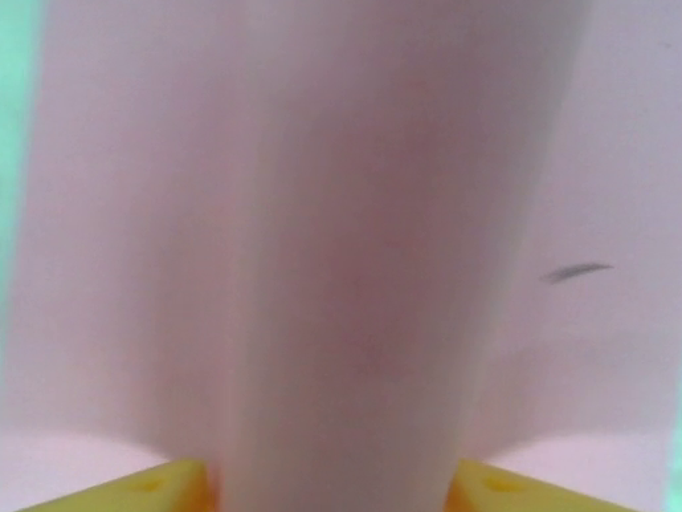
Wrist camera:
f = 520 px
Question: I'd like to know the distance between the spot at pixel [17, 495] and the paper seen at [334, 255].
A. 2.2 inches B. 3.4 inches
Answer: B

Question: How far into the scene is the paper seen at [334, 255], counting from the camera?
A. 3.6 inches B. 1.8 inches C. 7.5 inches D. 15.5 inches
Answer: A

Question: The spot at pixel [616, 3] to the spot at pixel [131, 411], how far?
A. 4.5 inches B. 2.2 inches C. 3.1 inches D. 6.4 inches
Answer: A

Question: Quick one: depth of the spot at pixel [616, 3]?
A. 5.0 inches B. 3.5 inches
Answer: B

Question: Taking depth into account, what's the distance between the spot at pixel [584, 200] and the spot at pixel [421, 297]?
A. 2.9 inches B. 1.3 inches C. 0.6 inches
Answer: B

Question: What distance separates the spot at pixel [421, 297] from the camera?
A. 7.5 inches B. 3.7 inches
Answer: B

